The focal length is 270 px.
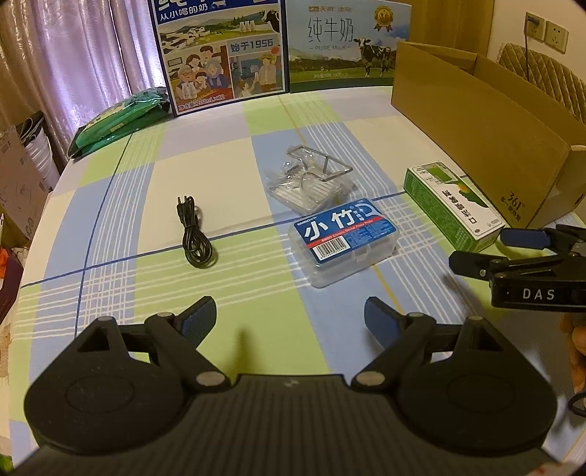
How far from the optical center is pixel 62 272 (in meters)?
0.227

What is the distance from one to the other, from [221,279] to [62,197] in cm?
32.6

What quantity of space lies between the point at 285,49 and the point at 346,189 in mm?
320

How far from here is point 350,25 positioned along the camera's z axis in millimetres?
389

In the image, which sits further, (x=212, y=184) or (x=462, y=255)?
(x=212, y=184)

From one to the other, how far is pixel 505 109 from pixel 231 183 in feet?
1.068

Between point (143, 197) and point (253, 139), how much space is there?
0.556ft

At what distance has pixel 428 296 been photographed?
20.2cm

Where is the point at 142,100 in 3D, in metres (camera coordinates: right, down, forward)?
(-0.266, -0.240, 0.394)

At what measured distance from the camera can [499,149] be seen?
23.4cm

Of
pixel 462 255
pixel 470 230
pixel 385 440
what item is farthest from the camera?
pixel 470 230

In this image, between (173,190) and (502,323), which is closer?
(502,323)

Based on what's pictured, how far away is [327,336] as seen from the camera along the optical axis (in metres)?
0.189

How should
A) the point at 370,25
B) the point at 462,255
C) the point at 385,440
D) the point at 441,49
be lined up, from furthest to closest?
the point at 370,25
the point at 441,49
the point at 462,255
the point at 385,440

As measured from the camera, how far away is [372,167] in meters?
0.316

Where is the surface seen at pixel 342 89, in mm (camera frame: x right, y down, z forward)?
(103, -291, 488)

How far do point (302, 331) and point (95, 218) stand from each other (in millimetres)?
285

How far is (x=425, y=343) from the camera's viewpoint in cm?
7.8

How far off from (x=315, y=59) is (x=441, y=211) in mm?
373

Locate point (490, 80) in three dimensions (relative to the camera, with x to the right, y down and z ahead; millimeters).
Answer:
(386, -299, 360)

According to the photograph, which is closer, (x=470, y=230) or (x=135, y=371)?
(x=135, y=371)

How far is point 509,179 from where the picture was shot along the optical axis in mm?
231

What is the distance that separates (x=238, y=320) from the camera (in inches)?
7.88
